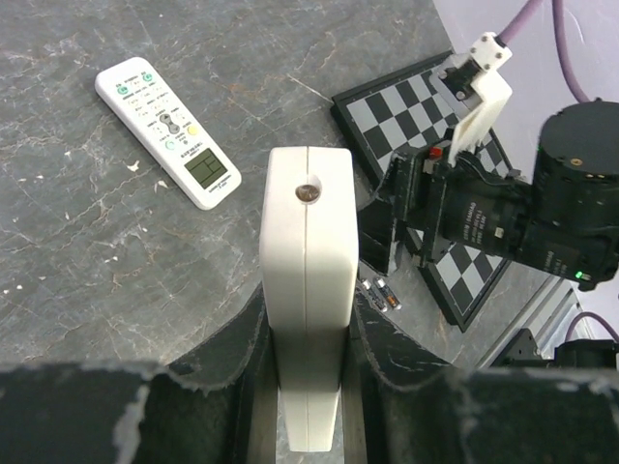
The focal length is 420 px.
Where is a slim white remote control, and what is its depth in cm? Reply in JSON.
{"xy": [133, 91], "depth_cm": 32.3}
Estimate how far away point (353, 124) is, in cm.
47.3
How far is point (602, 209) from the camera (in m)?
0.229
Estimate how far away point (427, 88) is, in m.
0.588
